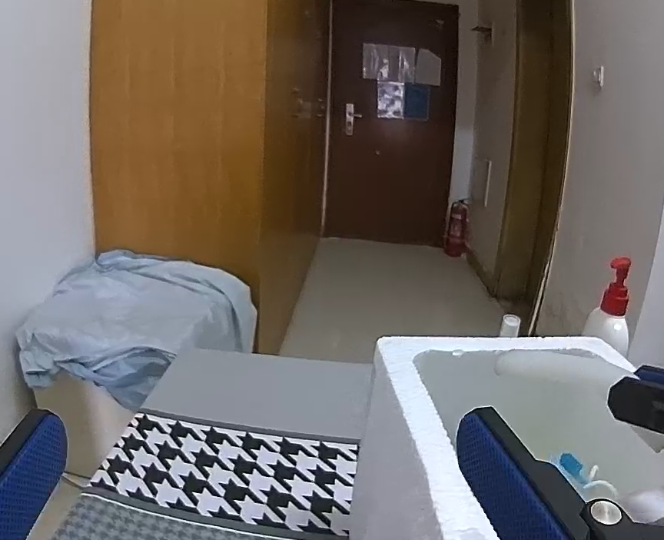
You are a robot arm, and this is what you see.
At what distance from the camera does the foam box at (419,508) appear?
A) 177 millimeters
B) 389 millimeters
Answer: A
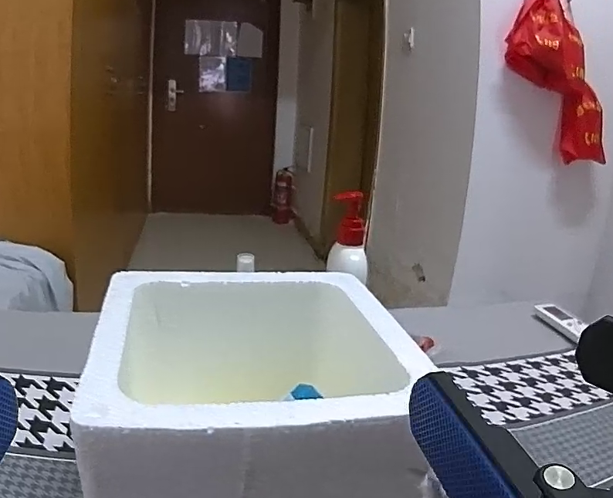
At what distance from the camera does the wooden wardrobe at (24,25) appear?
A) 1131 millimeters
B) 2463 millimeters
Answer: A
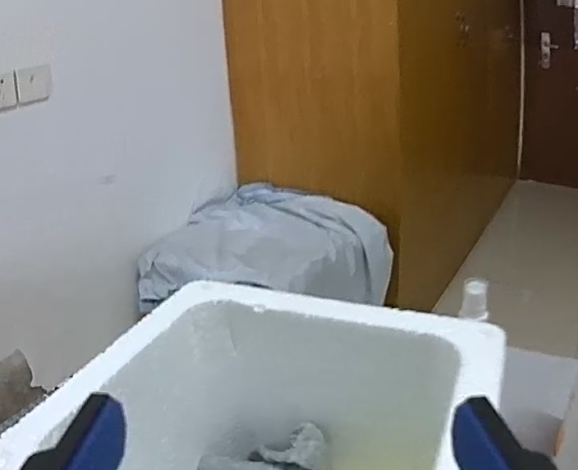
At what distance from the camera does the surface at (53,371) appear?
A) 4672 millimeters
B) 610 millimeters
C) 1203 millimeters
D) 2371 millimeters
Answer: C
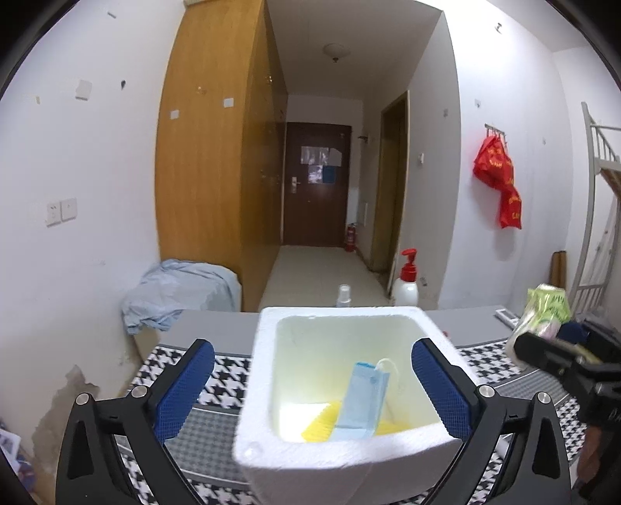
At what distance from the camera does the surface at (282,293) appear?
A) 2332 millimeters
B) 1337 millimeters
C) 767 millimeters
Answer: A
